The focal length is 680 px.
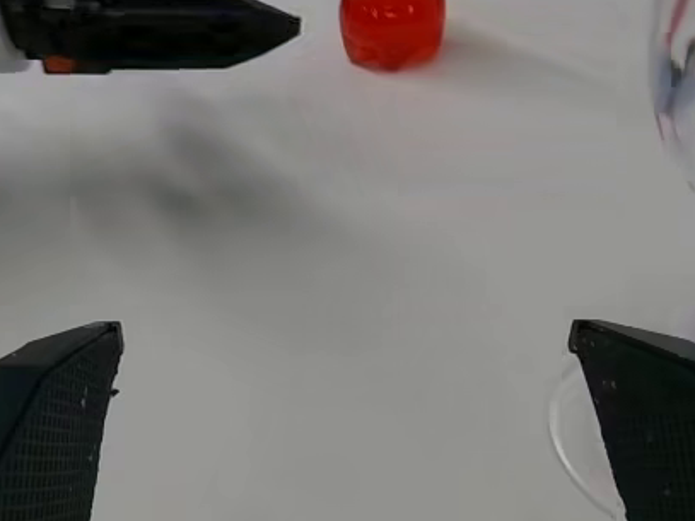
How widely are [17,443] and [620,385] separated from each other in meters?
0.076

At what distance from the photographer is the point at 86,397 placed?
8.4cm

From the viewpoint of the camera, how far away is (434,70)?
0.415 meters

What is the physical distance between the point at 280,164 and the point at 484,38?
0.182m

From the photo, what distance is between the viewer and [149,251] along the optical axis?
294 millimetres

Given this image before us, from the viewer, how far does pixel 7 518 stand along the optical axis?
61 millimetres

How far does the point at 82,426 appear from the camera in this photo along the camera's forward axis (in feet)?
0.270

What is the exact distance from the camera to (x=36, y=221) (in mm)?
313

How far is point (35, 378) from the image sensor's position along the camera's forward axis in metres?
0.070

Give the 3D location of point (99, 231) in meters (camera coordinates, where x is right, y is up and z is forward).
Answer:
(-0.116, 0.014, 0.305)

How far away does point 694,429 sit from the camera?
0.078m

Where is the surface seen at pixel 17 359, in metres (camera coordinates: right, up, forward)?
(-0.039, -0.012, 0.076)

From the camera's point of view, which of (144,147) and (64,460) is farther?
(144,147)

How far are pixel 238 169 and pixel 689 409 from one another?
11.14 inches

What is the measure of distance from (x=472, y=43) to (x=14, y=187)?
0.947ft

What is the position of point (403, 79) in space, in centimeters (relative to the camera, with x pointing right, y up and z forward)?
(3.3, 10.7, 40.8)

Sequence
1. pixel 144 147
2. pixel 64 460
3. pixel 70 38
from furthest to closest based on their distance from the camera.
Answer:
pixel 144 147 > pixel 70 38 > pixel 64 460

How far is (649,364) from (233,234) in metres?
0.232

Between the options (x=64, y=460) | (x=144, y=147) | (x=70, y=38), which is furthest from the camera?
(x=144, y=147)

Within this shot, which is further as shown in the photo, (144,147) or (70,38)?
(144,147)

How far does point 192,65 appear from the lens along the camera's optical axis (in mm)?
245

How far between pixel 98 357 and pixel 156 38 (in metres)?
0.173
